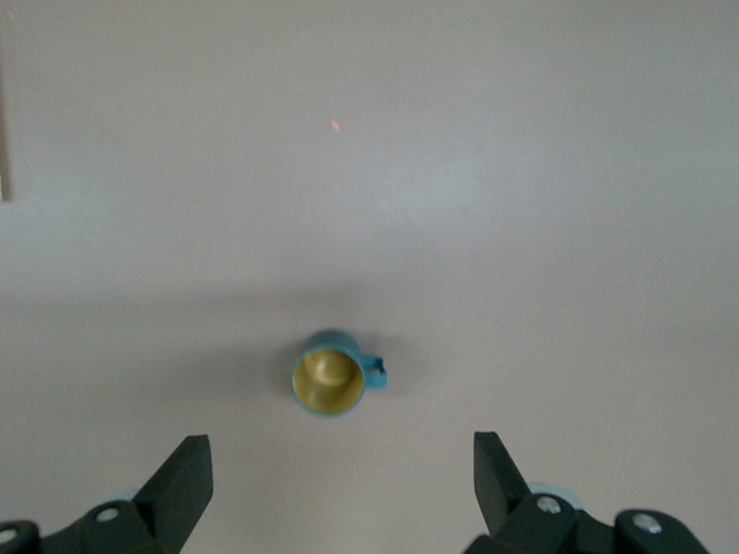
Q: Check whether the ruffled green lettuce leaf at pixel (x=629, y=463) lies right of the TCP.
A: I can't spot any ruffled green lettuce leaf.
Q: Give a pixel on the cup, and its distance along the optical axis in cm.
A: (x=331, y=374), 57.2cm
